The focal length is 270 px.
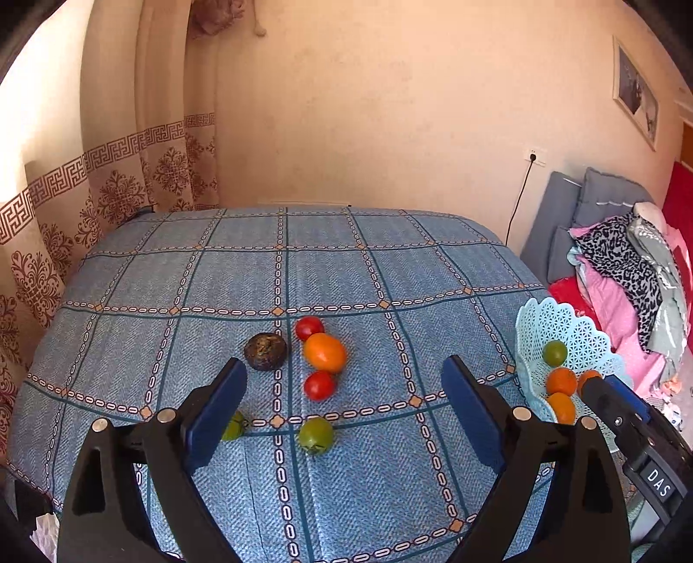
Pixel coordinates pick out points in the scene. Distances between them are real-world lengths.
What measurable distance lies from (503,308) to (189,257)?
453 millimetres

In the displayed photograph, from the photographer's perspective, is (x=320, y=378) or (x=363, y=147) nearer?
(x=320, y=378)

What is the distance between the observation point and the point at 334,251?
1.309ft

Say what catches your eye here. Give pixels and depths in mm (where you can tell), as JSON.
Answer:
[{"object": "patterned curtain", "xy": [108, 186]}, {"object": "blue checked cloth", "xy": [130, 329], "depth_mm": 232}, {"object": "dark brown fruit", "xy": [265, 351], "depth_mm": 229}]

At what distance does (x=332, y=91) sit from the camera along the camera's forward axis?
0.83m

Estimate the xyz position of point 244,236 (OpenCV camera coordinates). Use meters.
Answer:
(-0.160, -0.080, 0.403)

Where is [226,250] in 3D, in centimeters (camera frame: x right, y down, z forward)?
(-17.3, -5.2, 36.4)

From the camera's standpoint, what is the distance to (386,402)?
22.6cm

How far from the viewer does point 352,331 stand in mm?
286

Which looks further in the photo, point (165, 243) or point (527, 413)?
point (165, 243)

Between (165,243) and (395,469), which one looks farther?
(165,243)

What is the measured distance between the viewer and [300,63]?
73.4cm

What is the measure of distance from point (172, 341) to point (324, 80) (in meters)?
1.02

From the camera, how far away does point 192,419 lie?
0.213ft

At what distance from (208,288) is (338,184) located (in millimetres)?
909

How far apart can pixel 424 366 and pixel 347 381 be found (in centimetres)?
8.3

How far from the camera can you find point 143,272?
0.30 meters

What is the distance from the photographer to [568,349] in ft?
0.85
